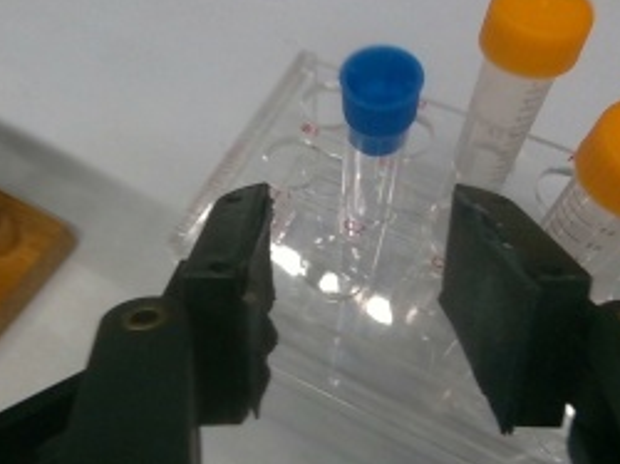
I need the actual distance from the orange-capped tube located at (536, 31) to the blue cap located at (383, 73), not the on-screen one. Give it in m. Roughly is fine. 0.03
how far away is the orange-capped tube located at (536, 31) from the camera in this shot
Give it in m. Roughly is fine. 0.11
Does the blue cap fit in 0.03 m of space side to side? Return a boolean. true
